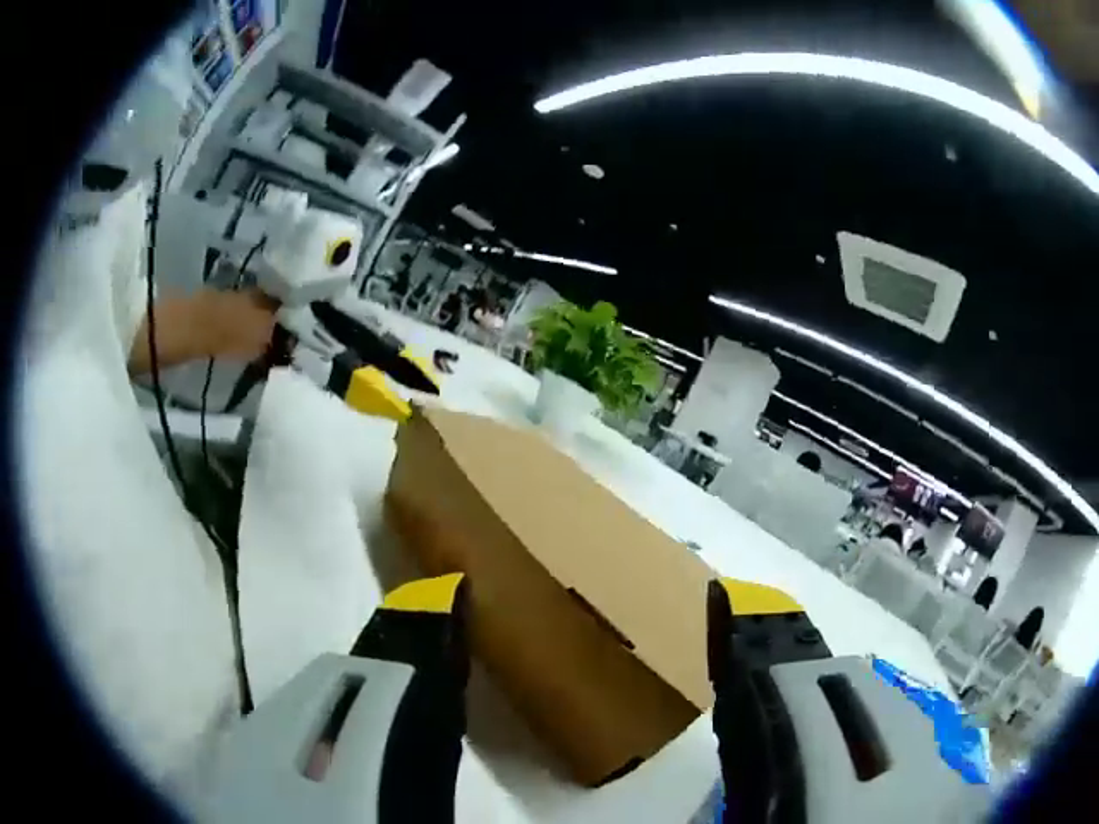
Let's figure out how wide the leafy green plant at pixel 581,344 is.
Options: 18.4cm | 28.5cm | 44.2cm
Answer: 18.4cm
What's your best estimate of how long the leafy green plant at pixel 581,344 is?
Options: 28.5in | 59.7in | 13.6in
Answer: 13.6in
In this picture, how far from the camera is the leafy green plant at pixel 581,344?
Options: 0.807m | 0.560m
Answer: 0.807m
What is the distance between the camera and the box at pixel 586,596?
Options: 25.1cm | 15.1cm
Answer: 15.1cm
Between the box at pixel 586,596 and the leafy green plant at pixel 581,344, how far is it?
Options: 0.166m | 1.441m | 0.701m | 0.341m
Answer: 0.701m
